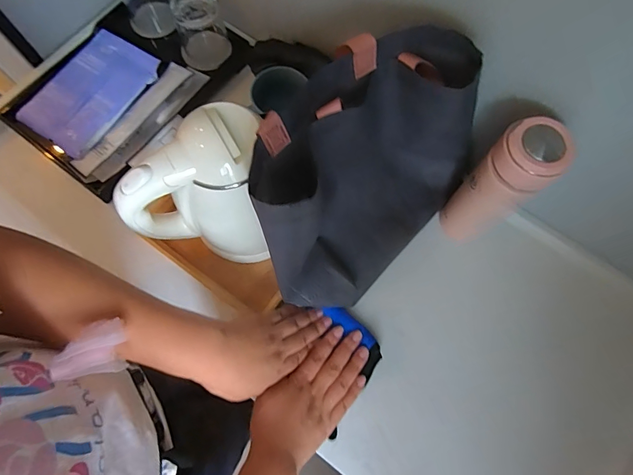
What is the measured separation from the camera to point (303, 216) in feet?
1.074

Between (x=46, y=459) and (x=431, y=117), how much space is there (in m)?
0.414

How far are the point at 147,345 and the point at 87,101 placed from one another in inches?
17.66

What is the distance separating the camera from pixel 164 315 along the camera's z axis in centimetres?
36.1

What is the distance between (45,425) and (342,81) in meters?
0.360

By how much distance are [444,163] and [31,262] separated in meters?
0.473

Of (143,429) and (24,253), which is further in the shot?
(143,429)

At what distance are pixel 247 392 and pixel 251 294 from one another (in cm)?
14.0

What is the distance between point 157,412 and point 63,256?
8.65 inches

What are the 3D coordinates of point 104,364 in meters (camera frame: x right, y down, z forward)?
(-0.165, 0.099, 0.303)

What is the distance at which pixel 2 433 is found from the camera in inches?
8.57

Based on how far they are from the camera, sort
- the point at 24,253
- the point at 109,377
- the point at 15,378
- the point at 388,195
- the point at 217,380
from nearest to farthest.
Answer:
the point at 15,378 → the point at 24,253 → the point at 109,377 → the point at 217,380 → the point at 388,195

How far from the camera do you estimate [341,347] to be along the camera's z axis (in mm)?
490

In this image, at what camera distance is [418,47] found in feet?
1.237

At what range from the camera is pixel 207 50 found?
63.4cm

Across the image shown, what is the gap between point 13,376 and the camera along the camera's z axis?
0.245m

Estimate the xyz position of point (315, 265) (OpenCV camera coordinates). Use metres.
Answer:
(-0.002, 0.034, 0.474)

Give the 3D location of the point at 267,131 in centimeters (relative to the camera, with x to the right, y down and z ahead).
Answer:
(-4.2, -9.2, 33.9)

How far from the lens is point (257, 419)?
1.411ft

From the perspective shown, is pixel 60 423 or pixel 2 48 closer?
pixel 60 423

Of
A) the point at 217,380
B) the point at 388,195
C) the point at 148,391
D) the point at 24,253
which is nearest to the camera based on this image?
the point at 24,253

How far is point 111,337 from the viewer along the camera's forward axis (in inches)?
12.10

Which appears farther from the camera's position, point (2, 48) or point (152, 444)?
point (2, 48)
